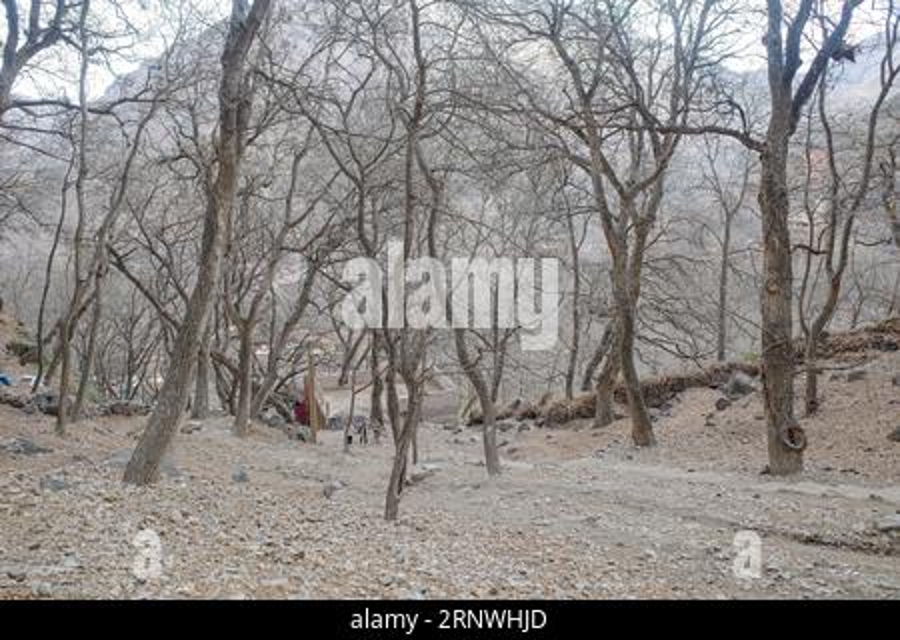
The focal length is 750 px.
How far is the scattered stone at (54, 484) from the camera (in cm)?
651.6
